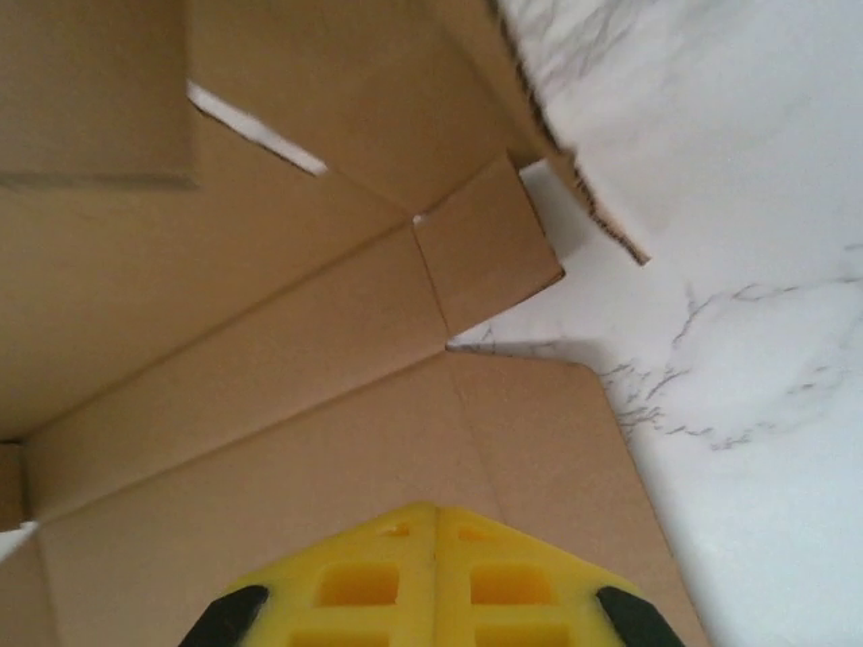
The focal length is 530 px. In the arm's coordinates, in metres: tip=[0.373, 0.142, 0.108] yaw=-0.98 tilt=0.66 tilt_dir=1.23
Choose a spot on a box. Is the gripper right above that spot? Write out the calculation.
Box: at (235, 383)
Where the gripper would land: (555, 457)
Offset right in the picture: about -0.139 m
Offset up in the picture: about 0.024 m
Picture right, in the arm's axes = (cos(yaw), sin(yaw)) = (cos(-0.98), sin(-0.98)) = (0.557, -0.830)
Picture up, in the arm's axes = (-sin(yaw), cos(yaw)) = (0.830, 0.557)
Move = offset right * picture right + offset up * picture up = -0.139 * (0.557, -0.830) + 0.024 * (0.830, 0.557) = (-0.058, 0.129) m
Target = tip + move = (0.373, 0.142) + (-0.058, 0.129) = (0.315, 0.271) m
Length of the move = sqrt((-0.058)^2 + 0.129^2) = 0.141 m
Lined up (within 0.02 m)? 0.141 >= 0.02, so no
